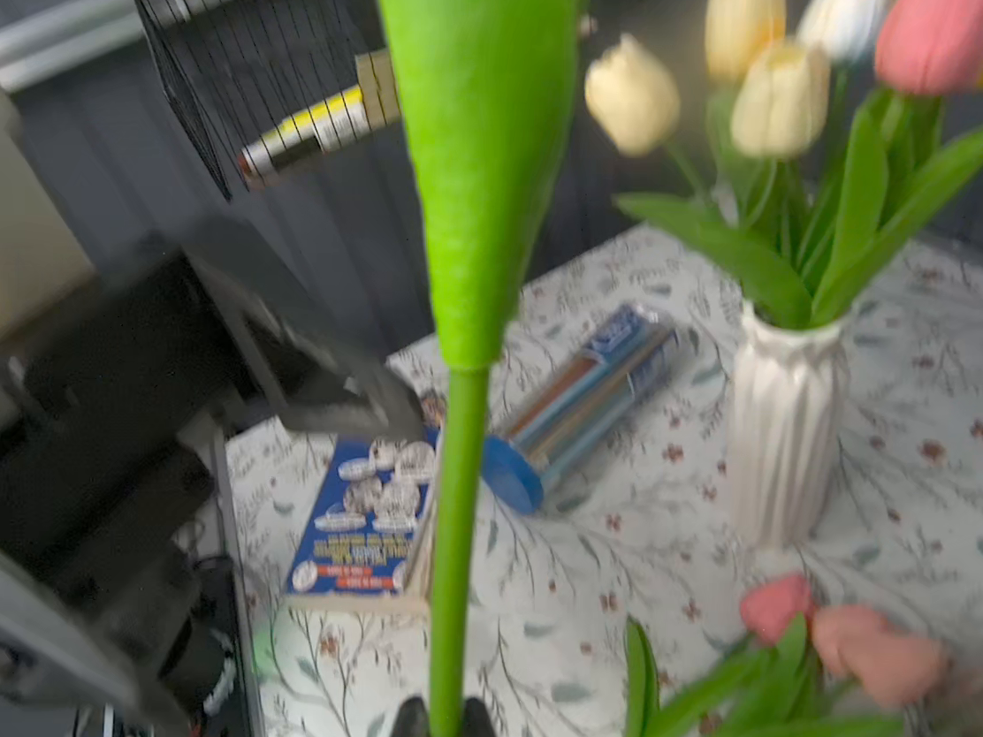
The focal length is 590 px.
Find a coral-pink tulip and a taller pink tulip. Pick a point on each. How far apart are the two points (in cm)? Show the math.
Coral-pink tulip: at (781, 598), depth ≈ 35.7 cm
Taller pink tulip: at (940, 39), depth ≈ 20.0 cm
Offset across the image ≈ 22.8 cm
Depth offset = 35.7 - 20.0 = 15.7 cm
Total distance = √(offset across the image² + depth offset²) = √(22.8² + 15.7²) = 27.7 cm
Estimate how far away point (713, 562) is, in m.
0.423
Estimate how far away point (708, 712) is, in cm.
35.7
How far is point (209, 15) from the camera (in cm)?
48.3
